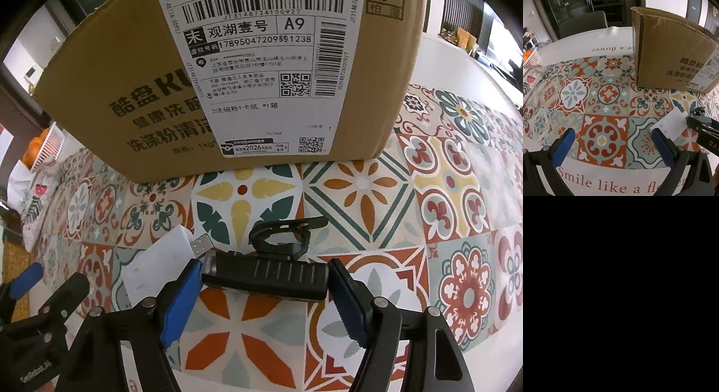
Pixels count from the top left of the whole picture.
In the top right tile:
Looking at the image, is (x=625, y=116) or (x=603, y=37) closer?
(x=625, y=116)

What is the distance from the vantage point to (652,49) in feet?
0.367

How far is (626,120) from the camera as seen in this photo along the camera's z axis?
0.172 meters

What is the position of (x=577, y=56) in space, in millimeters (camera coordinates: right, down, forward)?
(-152, -153, 288)

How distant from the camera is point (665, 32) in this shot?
0.084 meters

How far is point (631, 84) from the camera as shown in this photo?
0.213m

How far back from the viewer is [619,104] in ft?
0.623

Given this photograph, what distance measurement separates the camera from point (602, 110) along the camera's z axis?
0.185 metres

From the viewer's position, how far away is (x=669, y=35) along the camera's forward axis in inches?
3.41

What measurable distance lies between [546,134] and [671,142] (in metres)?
0.252

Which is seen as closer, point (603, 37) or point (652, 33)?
point (652, 33)

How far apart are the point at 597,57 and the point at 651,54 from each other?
20.2 centimetres

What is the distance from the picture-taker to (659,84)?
18.2 centimetres

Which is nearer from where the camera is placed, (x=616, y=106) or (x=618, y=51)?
(x=616, y=106)

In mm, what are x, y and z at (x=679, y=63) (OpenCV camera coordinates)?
(98, -58, 124)

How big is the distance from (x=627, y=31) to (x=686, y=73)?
0.374 metres

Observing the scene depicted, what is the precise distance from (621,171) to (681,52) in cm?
21.8
